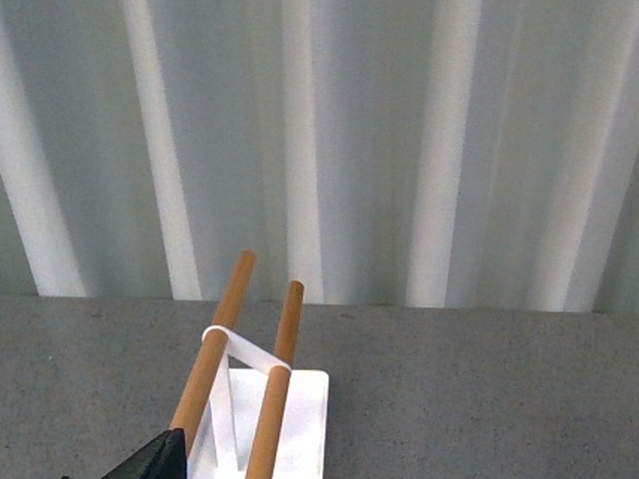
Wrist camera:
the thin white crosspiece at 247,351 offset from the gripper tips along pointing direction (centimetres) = 26.2
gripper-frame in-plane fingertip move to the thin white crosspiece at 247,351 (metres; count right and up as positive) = [-0.092, -0.144]
